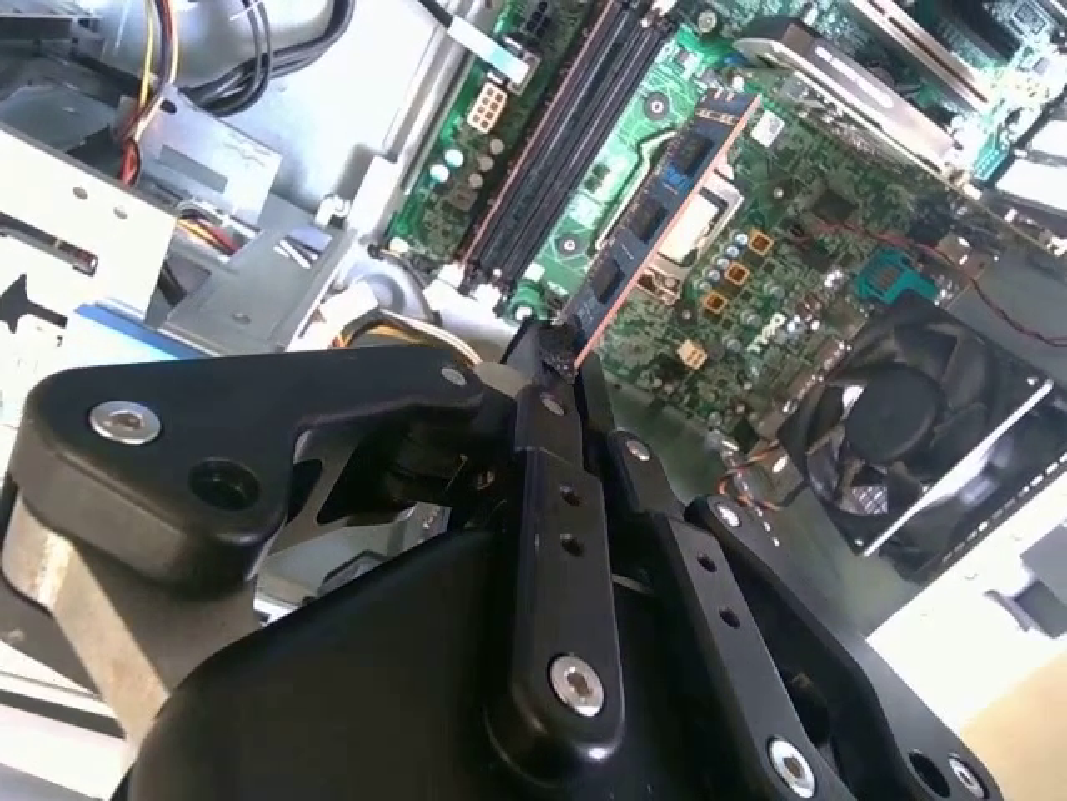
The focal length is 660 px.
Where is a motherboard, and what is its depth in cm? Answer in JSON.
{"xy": [839, 207], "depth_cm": 33.0}
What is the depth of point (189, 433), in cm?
7.2
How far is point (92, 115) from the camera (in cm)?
25.4
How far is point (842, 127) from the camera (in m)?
0.265
